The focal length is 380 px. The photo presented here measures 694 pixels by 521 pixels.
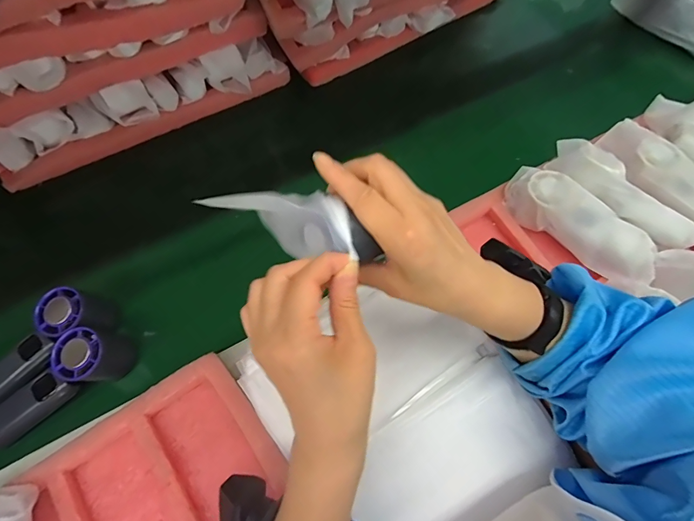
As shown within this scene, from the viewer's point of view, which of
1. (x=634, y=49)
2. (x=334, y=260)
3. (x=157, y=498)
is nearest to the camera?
(x=334, y=260)

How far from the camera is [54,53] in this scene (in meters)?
0.432

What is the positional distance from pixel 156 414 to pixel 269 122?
55.7 centimetres

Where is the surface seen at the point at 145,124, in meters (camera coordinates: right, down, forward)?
(-0.288, -0.195, 0.542)

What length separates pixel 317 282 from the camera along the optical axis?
8.99 inches

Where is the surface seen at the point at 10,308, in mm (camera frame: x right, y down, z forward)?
(-556, 80, 626)

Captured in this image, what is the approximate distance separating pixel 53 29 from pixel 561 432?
654mm

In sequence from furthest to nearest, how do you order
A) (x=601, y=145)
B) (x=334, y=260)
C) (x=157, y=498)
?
(x=601, y=145) → (x=157, y=498) → (x=334, y=260)

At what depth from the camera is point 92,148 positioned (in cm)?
54.2

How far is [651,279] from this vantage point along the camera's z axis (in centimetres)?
42.9

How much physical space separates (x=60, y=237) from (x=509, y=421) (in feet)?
2.385

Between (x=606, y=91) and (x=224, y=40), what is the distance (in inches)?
24.89

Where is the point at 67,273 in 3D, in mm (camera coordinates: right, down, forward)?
(-489, 23, 663)

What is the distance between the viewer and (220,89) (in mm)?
562

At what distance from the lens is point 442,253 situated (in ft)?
0.852

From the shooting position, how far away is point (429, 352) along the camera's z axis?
16.25 inches

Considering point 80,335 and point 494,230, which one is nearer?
point 80,335

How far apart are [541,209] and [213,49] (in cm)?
49.4

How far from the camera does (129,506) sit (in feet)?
1.177

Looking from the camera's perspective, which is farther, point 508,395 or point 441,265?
point 508,395

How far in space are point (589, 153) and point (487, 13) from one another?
1.336 feet

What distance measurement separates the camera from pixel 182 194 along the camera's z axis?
2.381 ft

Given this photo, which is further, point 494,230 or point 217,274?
point 217,274
